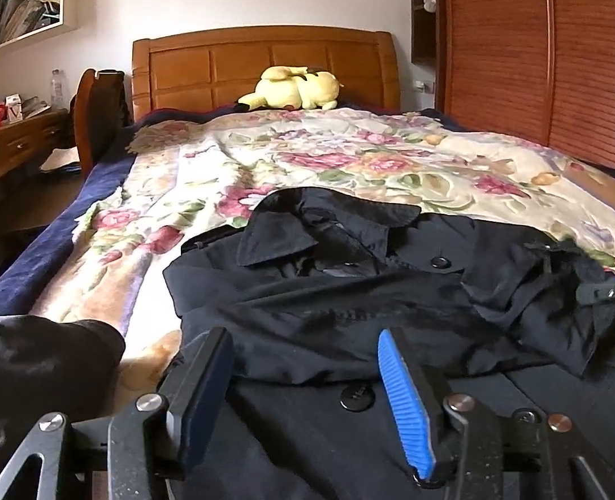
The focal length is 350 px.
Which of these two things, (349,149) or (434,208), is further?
(349,149)

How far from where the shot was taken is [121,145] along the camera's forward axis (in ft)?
3.799

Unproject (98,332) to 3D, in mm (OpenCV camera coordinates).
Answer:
(-167, 66, 240)

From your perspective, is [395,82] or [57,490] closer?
[57,490]

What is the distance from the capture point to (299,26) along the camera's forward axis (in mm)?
1542

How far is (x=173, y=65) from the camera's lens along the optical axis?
4.759 feet

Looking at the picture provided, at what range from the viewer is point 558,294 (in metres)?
0.264

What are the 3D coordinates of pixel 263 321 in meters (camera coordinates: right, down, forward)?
(-0.037, 0.059, 0.285)

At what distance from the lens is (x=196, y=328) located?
0.279 m

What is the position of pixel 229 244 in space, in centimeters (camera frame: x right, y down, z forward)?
(-9.3, -0.6, 41.3)

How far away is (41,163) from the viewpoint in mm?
1175

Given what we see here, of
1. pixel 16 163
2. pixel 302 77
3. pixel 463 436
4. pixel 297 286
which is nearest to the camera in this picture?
pixel 463 436

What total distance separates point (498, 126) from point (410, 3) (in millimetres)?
1046

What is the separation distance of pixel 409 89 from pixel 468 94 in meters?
0.587

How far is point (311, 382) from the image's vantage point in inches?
10.06

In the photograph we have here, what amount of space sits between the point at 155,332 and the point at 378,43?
1.884m

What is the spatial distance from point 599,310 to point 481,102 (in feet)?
4.471

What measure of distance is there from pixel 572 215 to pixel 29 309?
3.099 feet

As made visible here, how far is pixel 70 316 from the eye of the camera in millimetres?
337

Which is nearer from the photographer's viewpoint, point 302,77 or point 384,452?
point 384,452

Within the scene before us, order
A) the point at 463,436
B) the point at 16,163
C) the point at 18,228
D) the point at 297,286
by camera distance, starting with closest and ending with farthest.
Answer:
1. the point at 463,436
2. the point at 297,286
3. the point at 18,228
4. the point at 16,163

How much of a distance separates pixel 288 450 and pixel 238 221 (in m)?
0.411

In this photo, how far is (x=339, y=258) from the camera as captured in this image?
0.413 meters
